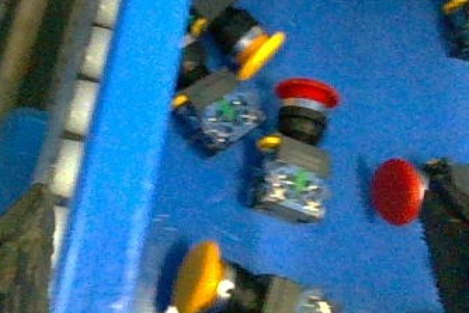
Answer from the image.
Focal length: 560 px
What's the depth to the yellow cap near (x=195, y=291) in centimeters? Roughly is fine. Tell me briefly. -> It's about 26 cm away.
In the tool frame, what's the up/down move from the current aim to the yellow cap near (x=195, y=291) in centimeters? Roughly is fine. Tell me briefly. -> 15 cm down in the tool frame.
